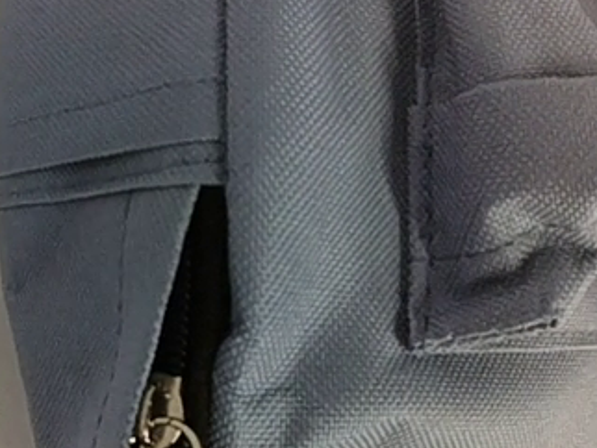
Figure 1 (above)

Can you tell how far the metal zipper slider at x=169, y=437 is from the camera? 86 mm.
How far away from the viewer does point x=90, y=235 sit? 100 mm.
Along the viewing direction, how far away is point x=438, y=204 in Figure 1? 99 mm.
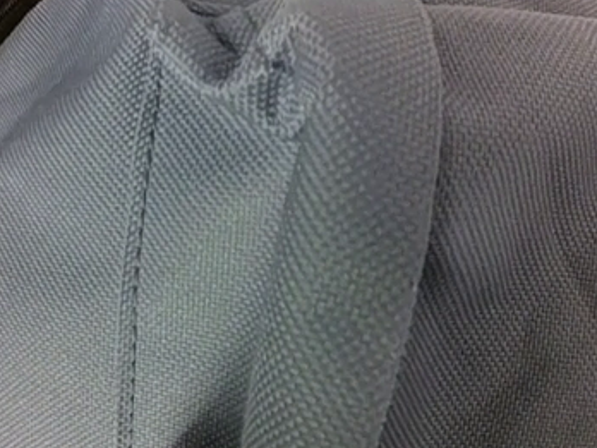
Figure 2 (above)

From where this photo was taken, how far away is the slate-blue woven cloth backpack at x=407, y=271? 80 mm.
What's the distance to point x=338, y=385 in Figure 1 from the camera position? 97 mm.
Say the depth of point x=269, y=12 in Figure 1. 92 mm.
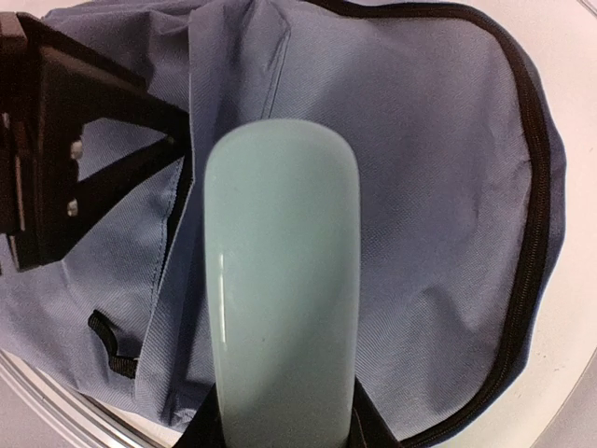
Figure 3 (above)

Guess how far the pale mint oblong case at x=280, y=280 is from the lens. 57 mm.
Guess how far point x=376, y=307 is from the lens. 155 mm.
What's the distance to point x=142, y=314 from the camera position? 140 mm.
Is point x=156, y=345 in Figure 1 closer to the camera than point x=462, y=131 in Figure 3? Yes.
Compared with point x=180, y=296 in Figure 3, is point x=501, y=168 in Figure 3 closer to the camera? No.
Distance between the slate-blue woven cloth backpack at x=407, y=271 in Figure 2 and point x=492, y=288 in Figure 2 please 20 mm.
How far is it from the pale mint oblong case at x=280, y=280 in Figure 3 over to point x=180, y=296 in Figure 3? 91 mm.
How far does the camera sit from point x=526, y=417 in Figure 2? 92 mm.
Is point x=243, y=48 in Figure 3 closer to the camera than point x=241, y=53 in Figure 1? No.
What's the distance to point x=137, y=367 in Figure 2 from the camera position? 97 mm.
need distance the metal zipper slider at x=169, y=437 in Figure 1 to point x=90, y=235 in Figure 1 36 mm.
